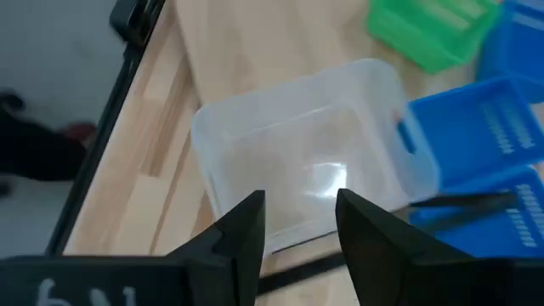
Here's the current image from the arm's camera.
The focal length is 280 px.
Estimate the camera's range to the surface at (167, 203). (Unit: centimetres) 34.9 cm
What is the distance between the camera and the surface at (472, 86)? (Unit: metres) 0.343 m
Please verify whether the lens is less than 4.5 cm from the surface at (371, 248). no
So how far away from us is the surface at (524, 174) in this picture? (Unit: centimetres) 32.5 cm
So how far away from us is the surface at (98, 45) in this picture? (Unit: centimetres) 125.2 cm
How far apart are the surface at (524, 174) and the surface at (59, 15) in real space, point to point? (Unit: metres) 1.768 m
